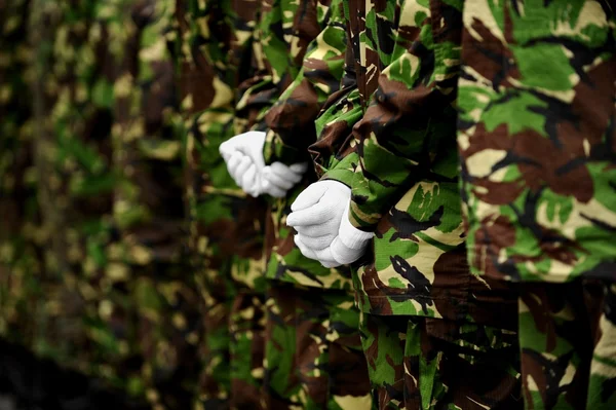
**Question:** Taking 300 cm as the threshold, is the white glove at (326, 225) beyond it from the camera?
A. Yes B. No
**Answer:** B. No

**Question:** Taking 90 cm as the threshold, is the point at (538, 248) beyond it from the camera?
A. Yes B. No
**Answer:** A. Yes

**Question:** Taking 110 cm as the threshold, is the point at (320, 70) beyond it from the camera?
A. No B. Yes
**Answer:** B. Yes

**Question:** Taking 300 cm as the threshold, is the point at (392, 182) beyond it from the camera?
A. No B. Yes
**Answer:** A. No

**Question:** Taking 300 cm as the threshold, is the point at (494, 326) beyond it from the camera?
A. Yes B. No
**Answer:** B. No

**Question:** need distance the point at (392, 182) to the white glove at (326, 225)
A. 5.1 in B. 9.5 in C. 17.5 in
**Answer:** A. 5.1 in

